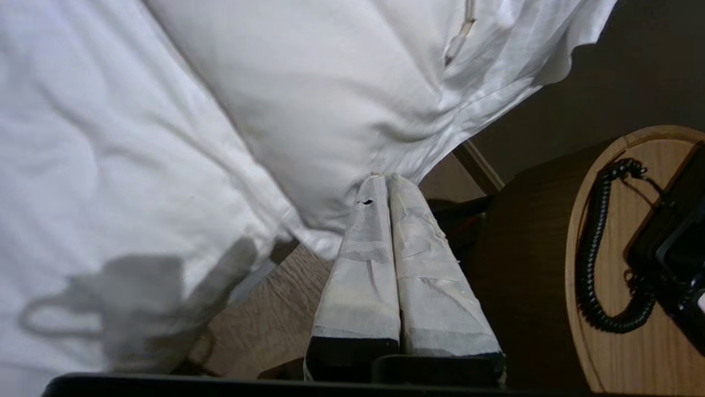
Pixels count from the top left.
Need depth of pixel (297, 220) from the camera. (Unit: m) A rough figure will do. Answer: 0.33
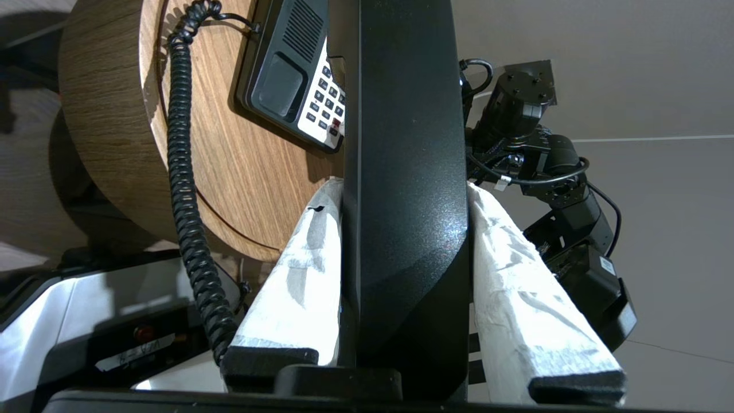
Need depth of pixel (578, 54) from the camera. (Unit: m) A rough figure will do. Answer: 0.70
